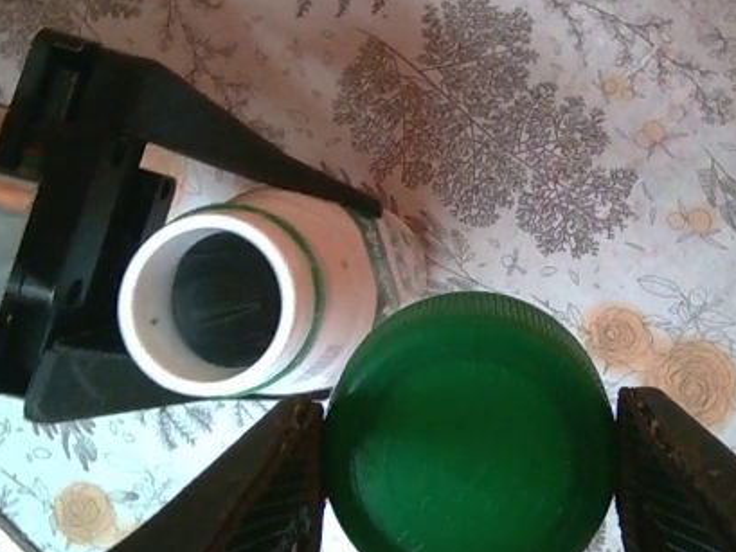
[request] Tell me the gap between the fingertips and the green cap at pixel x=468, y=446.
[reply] The fingertips are 0.5 cm from the green cap at pixel x=468, y=446.
